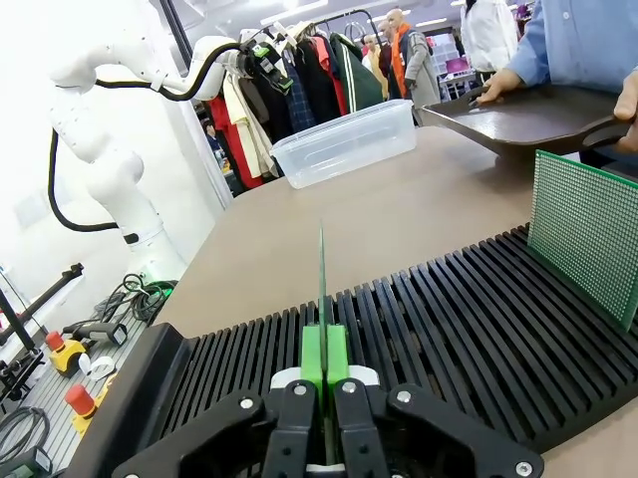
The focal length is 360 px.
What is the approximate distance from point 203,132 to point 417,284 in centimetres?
222.4

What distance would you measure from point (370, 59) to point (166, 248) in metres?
3.750

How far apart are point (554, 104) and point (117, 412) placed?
700mm

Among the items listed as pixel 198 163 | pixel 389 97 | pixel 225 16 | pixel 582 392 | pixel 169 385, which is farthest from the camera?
pixel 225 16

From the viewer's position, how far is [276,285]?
0.393 meters

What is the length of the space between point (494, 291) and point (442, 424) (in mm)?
164

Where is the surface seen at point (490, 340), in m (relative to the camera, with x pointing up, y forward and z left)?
(-0.053, 0.187, -0.099)

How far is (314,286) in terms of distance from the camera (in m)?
0.358

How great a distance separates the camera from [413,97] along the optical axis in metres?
3.053

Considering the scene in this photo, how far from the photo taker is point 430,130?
0.888 m

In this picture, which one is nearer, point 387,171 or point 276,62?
point 387,171

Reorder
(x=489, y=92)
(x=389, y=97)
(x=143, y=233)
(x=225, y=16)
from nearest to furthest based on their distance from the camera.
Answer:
(x=489, y=92) → (x=143, y=233) → (x=389, y=97) → (x=225, y=16)

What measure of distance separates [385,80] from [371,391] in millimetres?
3830

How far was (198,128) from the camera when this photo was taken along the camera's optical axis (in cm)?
211.3

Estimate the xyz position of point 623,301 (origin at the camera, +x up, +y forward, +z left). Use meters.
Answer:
(-0.029, 0.144, -0.166)

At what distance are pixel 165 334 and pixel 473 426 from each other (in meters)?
0.265

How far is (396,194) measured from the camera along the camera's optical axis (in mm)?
524

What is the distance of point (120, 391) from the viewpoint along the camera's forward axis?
217 mm

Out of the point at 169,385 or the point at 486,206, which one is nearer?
the point at 169,385

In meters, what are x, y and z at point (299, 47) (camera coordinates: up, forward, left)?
(1.106, 1.770, 0.111)

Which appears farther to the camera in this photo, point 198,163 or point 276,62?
point 198,163

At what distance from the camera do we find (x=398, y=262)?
34.1 cm

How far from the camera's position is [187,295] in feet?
1.520
